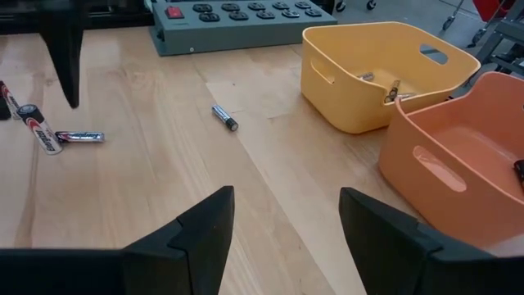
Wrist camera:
Query: Is the smooth yellow bin near <348, 50> right of the gripper or left of it?
Result: right
Query: Is the orange bin near <472, 138> right of the gripper or left of it?
Result: right
Query: Is the battery near <29, 114> right of the gripper or left of it?
Result: left
